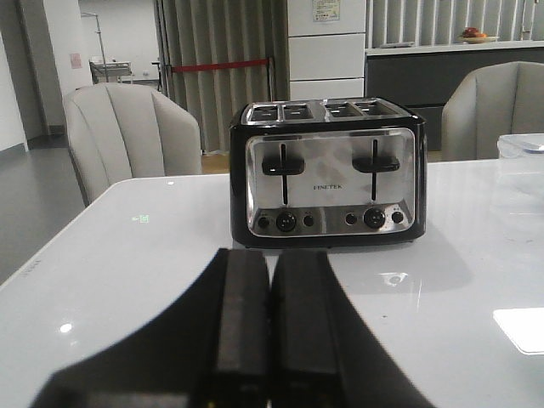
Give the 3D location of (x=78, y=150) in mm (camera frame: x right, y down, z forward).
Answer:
(-656, -116, 1419)

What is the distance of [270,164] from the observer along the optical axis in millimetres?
526

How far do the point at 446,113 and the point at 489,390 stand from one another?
4.774 ft

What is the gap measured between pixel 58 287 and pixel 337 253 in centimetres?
35.3

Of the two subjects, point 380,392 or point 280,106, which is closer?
point 380,392

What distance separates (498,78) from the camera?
1633 millimetres

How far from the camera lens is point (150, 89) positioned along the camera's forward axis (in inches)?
65.14

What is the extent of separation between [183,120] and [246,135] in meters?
1.184

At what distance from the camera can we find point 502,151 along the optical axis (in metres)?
0.795

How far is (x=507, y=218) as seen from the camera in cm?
63.9

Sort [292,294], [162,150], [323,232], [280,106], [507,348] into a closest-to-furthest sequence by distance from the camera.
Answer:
[292,294] → [507,348] → [323,232] → [280,106] → [162,150]

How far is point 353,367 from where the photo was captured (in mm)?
70

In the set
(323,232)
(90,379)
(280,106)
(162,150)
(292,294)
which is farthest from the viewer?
(162,150)

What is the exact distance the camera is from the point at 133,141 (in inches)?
63.82

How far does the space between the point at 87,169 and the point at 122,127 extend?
9.36 inches

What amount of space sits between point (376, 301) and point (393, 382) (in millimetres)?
406

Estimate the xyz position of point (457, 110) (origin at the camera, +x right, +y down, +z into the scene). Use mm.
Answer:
(712, -288, 1615)

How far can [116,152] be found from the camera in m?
1.581

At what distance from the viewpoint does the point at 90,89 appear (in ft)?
5.062

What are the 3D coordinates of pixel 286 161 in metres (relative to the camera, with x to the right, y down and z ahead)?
(0.018, -0.030, 0.526)

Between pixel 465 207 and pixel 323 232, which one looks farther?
pixel 465 207

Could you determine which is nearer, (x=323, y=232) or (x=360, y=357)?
(x=360, y=357)

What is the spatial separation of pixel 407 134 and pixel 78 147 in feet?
4.024
